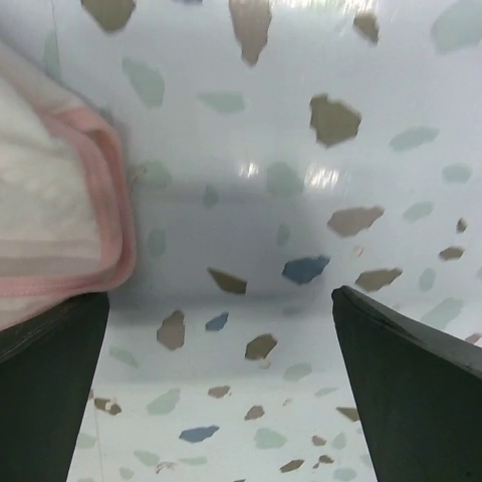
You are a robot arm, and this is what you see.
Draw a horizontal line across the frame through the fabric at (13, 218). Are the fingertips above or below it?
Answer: below
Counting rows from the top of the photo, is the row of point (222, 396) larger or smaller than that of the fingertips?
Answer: larger
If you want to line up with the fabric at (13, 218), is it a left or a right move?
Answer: left
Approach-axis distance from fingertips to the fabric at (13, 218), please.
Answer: 0.6cm
